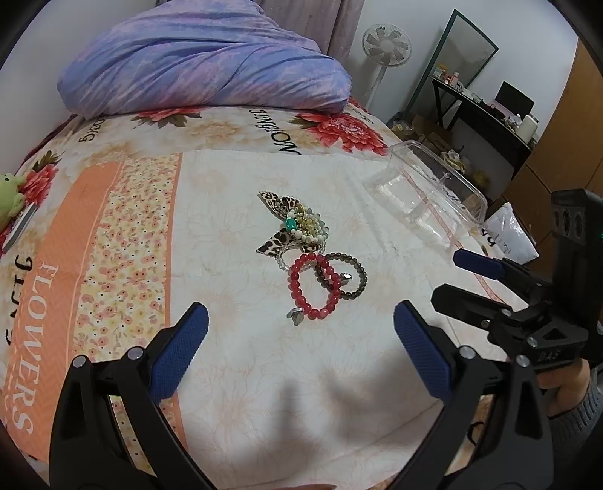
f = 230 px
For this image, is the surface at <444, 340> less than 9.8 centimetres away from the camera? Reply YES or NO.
YES

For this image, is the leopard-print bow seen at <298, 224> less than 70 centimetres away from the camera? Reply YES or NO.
YES

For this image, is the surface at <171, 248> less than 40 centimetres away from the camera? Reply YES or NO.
YES

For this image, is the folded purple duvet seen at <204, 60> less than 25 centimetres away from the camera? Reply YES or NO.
NO

